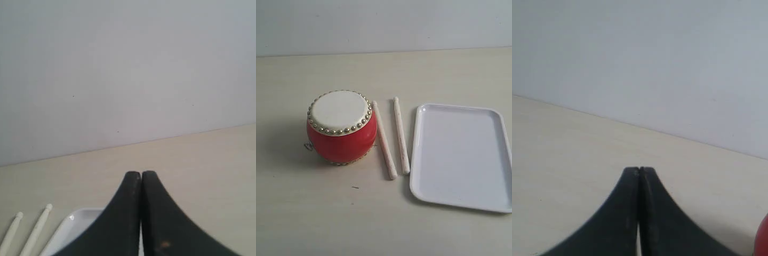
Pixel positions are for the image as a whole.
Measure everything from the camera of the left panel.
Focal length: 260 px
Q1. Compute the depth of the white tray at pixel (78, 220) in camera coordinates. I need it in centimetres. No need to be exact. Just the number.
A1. 47

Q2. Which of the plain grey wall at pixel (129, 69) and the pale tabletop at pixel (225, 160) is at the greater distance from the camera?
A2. plain grey wall

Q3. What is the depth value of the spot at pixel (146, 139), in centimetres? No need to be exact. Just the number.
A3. 71

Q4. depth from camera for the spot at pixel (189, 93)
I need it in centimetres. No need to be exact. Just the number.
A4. 65

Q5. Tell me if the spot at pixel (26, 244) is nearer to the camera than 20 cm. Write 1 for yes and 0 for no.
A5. 0

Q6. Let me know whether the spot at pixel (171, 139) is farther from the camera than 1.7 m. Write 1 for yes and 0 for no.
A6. 0

